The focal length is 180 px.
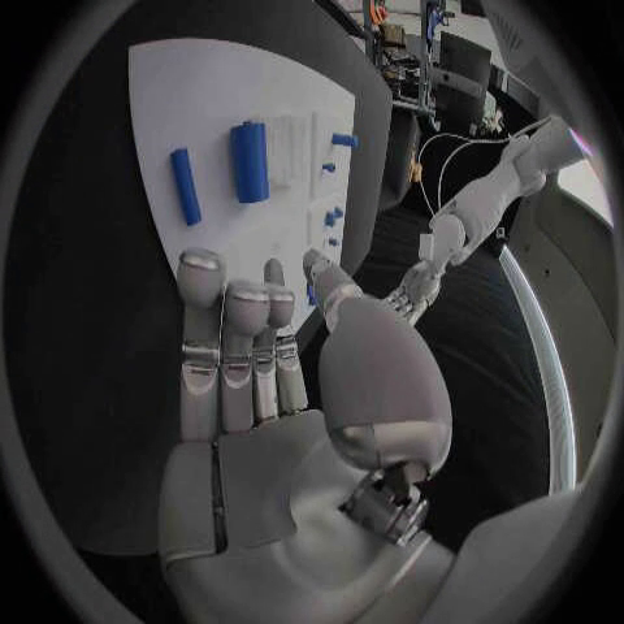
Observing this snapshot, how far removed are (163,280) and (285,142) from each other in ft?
0.604

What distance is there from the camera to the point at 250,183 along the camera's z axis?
0.136 meters

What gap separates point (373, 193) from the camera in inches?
22.26

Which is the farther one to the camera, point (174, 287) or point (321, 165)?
point (321, 165)

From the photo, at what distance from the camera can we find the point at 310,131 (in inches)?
7.87

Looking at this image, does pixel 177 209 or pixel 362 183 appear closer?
pixel 177 209

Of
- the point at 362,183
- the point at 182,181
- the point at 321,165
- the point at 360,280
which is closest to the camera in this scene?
the point at 182,181

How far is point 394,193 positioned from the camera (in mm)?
1210

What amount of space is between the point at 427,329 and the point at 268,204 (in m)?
1.198

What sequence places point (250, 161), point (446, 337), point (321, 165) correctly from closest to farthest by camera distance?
point (250, 161), point (321, 165), point (446, 337)

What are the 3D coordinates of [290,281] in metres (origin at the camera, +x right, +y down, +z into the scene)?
(-0.028, -0.041, 0.299)

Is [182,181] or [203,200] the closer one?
[182,181]

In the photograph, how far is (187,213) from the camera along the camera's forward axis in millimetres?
109

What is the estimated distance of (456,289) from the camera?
4.053ft

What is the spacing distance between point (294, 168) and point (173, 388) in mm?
265

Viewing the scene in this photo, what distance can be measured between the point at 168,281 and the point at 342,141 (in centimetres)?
29.0

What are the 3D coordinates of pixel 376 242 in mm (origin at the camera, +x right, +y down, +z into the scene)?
(737, -579, 1705)

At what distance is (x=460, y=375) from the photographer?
0.783 meters

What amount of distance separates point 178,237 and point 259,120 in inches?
4.96

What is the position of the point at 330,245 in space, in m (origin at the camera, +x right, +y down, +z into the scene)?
(0.051, -0.110, 0.353)

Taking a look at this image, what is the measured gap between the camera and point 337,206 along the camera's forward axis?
1.126ft

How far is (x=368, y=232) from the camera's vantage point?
0.690m

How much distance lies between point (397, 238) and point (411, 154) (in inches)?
33.84
